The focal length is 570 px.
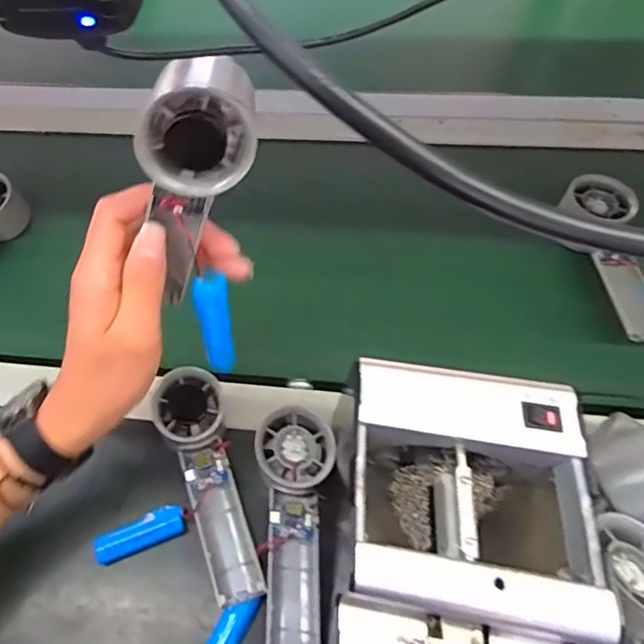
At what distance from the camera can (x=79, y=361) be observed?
1.045ft

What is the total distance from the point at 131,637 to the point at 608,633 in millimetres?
283

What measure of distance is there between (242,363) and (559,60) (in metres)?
0.898

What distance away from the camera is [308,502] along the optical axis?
450mm

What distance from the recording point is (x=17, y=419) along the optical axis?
0.329m

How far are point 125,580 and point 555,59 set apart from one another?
1.066 meters

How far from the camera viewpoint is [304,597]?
1.422 feet

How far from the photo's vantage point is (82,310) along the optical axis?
0.312 meters

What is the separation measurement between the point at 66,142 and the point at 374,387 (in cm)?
52.9

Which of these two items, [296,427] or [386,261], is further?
[386,261]

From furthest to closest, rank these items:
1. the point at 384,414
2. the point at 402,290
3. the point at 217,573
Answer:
1. the point at 402,290
2. the point at 217,573
3. the point at 384,414

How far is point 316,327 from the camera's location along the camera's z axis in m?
0.625

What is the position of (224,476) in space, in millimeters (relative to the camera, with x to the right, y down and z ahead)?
(-78, 112, 451)

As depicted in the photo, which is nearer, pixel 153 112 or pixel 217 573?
pixel 153 112

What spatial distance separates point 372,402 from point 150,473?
214mm

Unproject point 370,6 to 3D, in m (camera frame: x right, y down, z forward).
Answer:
(0.079, -0.525, 0.906)

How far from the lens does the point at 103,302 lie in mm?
313

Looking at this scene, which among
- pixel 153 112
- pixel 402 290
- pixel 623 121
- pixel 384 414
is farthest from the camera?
pixel 623 121

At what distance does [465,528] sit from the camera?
358 mm

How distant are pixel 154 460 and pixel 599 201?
0.475m

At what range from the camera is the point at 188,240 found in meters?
0.316

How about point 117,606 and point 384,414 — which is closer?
point 384,414

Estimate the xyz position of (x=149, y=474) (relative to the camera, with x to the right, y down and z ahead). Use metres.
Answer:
(-0.144, 0.120, 0.473)
